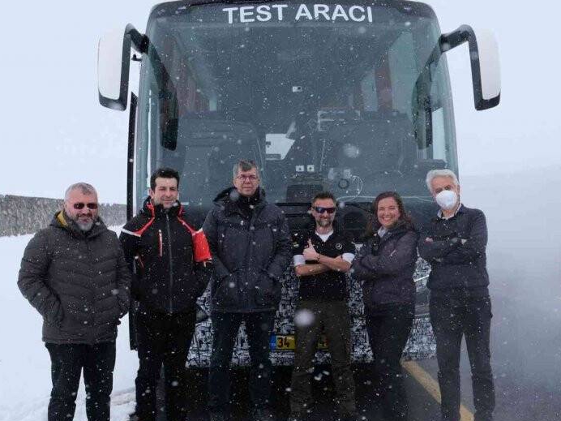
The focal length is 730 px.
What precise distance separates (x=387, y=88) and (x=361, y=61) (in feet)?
1.03

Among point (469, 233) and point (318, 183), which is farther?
point (318, 183)

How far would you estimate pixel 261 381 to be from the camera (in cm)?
536

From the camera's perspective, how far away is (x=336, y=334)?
17.7 ft

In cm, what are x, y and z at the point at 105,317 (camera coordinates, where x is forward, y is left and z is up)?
(453, 107, -66)

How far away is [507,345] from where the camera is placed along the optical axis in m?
7.80

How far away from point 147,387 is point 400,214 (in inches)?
84.4

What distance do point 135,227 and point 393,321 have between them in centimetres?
190

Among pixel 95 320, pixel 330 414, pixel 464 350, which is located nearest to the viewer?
pixel 95 320

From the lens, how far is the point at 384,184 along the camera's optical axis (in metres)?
5.96

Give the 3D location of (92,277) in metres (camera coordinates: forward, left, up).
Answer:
(4.49, 1.14, -0.41)

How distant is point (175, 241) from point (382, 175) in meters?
1.95

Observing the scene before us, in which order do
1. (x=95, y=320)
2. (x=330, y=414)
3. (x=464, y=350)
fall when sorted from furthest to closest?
(x=464, y=350)
(x=330, y=414)
(x=95, y=320)

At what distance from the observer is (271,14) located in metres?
6.27

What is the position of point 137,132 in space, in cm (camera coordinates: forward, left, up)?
(603, 116, 63)

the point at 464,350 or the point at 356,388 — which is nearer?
the point at 356,388

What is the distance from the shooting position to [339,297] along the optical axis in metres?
5.38

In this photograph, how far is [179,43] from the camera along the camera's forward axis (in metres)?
6.13

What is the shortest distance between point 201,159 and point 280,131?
69 cm

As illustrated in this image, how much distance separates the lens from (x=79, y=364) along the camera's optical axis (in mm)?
4542

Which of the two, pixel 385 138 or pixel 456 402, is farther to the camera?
pixel 385 138

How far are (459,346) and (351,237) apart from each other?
3.89 feet

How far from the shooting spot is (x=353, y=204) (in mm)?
5762
